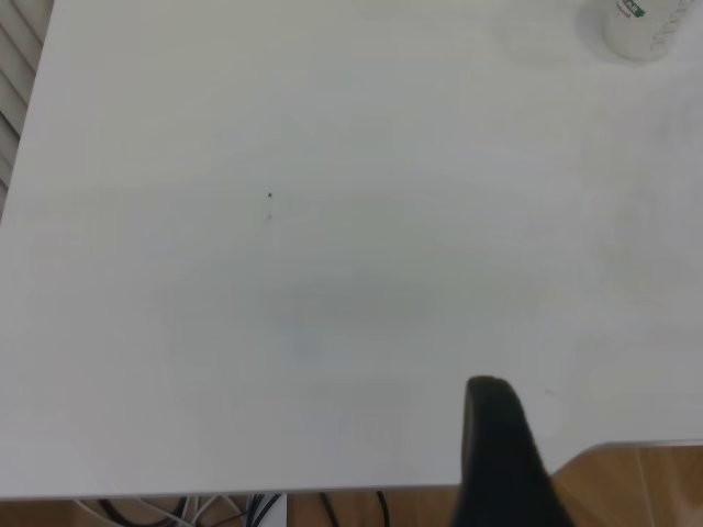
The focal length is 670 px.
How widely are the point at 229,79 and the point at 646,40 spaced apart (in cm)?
36.0

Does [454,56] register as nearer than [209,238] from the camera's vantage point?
No

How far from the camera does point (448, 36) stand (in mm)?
620

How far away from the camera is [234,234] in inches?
21.30

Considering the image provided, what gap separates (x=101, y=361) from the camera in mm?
500

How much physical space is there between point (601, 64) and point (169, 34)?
393mm

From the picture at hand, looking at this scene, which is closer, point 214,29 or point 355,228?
point 355,228

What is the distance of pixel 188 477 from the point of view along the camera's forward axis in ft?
1.521

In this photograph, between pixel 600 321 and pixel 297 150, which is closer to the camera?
pixel 600 321

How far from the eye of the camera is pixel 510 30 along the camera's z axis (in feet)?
2.036

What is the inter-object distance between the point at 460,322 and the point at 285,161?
0.202m

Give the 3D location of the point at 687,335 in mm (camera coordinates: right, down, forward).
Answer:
(238, 47, 493)

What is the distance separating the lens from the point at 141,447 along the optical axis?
0.473 m

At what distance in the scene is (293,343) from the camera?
0.501 m

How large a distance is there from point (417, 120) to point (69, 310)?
32.2 cm

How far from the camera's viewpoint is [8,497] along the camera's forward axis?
1.518 feet

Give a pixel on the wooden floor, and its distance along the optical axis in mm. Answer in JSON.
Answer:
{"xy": [636, 489], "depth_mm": 1017}

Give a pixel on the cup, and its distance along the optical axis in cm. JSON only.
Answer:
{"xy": [636, 29], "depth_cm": 56.5}

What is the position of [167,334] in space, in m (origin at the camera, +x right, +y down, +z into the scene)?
(-0.144, 0.047, 0.507)
